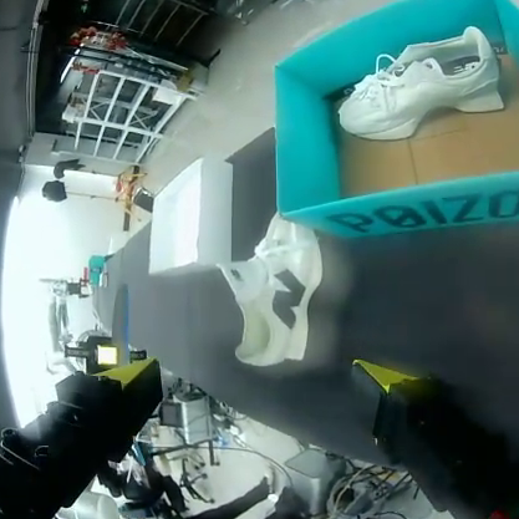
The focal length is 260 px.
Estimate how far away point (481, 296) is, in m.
0.250
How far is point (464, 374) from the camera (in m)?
0.253
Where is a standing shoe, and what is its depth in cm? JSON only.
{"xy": [274, 291], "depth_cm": 43.1}
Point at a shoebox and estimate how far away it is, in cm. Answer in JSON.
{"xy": [454, 205], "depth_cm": 21.1}
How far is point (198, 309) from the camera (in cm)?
79.2
